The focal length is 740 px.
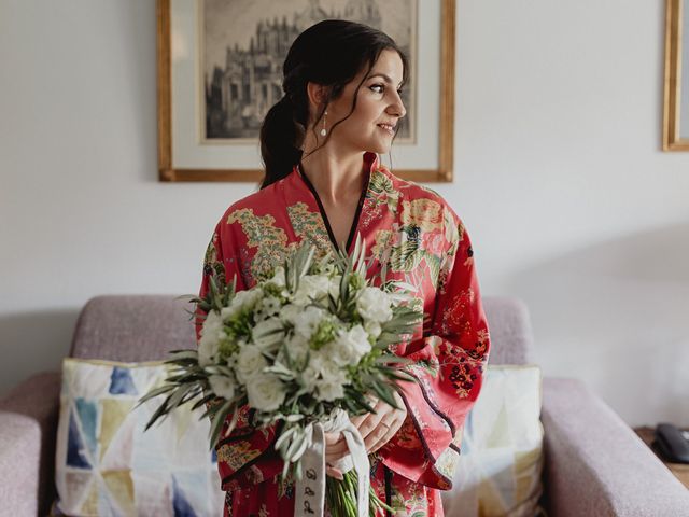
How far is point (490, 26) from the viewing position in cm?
222

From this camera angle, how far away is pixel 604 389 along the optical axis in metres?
2.32

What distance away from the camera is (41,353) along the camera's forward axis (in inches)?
93.7

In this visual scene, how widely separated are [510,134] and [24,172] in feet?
4.96

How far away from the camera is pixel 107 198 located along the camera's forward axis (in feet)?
7.59

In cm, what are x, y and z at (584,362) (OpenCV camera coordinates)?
(75, 32, 231)

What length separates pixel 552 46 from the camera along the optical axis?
222cm

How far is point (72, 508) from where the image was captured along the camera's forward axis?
6.39 feet

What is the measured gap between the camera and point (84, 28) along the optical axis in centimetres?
226

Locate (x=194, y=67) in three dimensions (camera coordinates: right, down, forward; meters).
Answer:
(-0.46, -0.58, 2.26)

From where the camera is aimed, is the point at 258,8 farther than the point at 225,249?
Yes

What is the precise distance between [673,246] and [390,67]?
1418mm

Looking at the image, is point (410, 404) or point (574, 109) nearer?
point (410, 404)

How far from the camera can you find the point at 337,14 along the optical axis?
2.23 m

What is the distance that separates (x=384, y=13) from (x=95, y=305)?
4.04 feet

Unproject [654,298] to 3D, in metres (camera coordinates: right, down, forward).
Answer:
(0.96, 0.12, 2.29)

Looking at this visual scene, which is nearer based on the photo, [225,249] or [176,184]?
[225,249]

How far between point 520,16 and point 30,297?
1.75 meters

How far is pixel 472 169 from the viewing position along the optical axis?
2277mm

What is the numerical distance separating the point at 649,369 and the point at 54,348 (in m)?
1.88

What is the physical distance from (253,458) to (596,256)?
1470 millimetres
